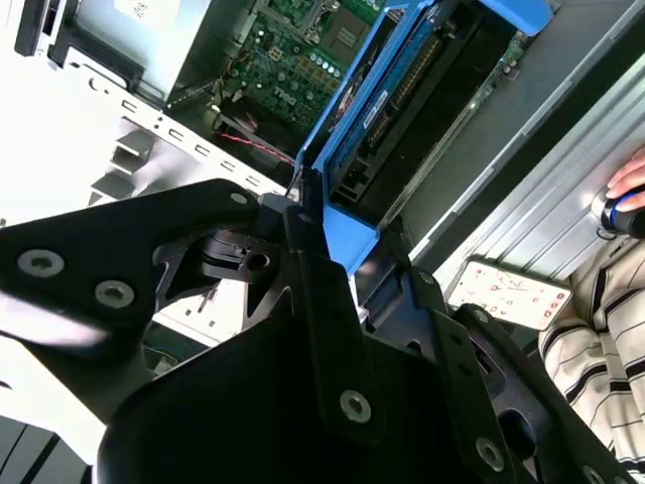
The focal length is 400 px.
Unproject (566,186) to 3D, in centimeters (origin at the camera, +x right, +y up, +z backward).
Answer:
(30.2, 6.7, -48.5)

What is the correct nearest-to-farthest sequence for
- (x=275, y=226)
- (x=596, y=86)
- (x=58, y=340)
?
(x=58, y=340)
(x=275, y=226)
(x=596, y=86)

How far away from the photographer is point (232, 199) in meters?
0.11

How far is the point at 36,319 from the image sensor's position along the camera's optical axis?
60 millimetres

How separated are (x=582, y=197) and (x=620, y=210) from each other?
44mm

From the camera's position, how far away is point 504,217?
20.01 inches

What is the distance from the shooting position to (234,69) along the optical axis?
41.7cm

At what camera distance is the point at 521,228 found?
51.4 cm

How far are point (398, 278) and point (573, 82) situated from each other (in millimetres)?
242

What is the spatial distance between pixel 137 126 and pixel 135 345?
461 millimetres

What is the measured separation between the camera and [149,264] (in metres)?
0.07

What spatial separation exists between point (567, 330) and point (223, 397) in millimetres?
750

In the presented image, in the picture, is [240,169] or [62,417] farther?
[240,169]

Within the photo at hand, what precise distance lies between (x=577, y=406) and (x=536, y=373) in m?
0.63

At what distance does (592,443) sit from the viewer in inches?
3.50

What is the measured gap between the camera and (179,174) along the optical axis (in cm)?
49.2

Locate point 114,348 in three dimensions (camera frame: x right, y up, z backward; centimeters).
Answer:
(-3.4, -1.8, -6.4)

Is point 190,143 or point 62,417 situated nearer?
point 62,417

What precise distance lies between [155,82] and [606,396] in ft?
2.21

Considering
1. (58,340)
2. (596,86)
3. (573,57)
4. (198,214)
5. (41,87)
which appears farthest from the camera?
(41,87)

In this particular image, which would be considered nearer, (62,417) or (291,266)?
(62,417)

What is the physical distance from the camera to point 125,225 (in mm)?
81

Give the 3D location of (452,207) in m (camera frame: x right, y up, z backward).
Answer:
(0.106, 0.027, -0.323)
